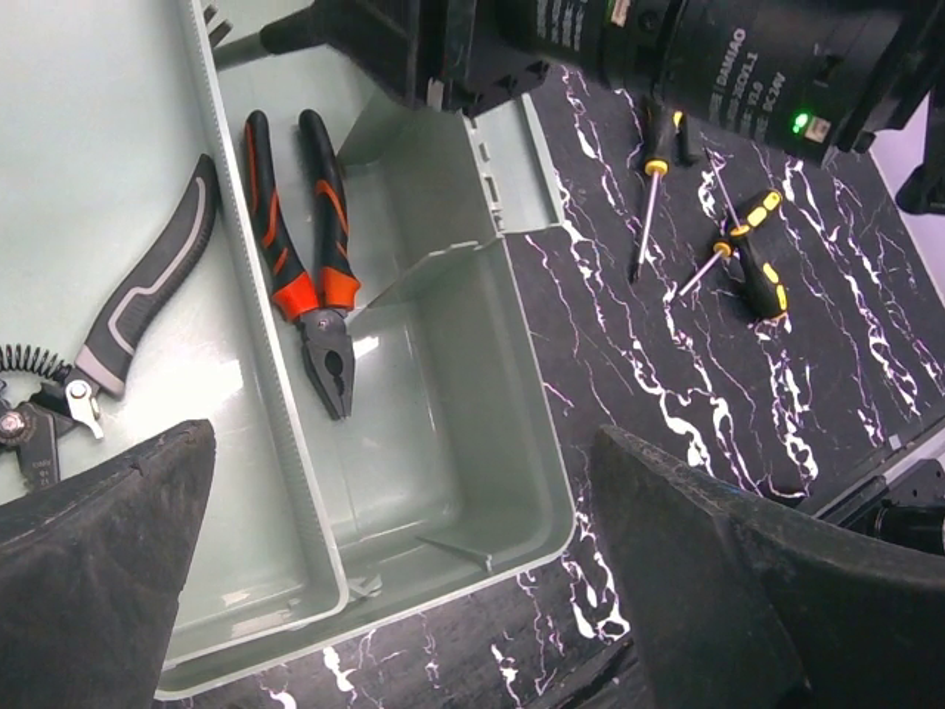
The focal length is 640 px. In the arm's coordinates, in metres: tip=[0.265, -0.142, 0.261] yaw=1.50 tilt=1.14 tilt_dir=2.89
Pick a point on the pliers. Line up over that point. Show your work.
Pliers: at (0, 427)
Spot straight below the gripper: (318, 460)
Gap right in the picture: about -0.104 m
Gap up in the picture: about 0.010 m
Picture right, in the arm's axes = (cos(yaw), sin(yaw)) = (cos(1.50), sin(1.50)) = (0.071, 0.997)
Picture up, in the arm's axes = (-sin(yaw), cos(yaw)) = (-0.997, 0.071)
Move = gap right * picture right + gap up * picture up = -0.104 * (0.071, 0.997) + 0.010 * (-0.997, 0.071) = (-0.017, -0.103) m
Target = tip + move = (0.265, -0.142) + (-0.017, -0.103) = (0.248, -0.245) m
Distance to move = sqrt((-0.017)^2 + (-0.103)^2) = 0.104 m
Lined up already (within 0.02 m)? 0.104 >= 0.02, so no
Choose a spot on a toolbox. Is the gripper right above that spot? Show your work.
Toolbox: at (387, 508)
Spot straight below the gripper: (318, 460)
Gap right in the picture: about 0.083 m
Gap up in the picture: about -0.015 m
Picture right, in the arm's axes = (cos(yaw), sin(yaw)) = (cos(1.50), sin(1.50)) = (0.071, 0.997)
Picture up, in the arm's axes = (-sin(yaw), cos(yaw)) = (-0.997, 0.071)
Move = gap right * picture right + gap up * picture up = 0.083 * (0.071, 0.997) + (-0.015) * (-0.997, 0.071) = (0.021, 0.082) m
Target = tip + move = (0.265, -0.142) + (0.021, 0.082) = (0.286, -0.060) m
Distance to move = sqrt(0.021^2 + 0.082^2) = 0.085 m
Lined up (within 0.02 m)? 0.085 >= 0.02, so no
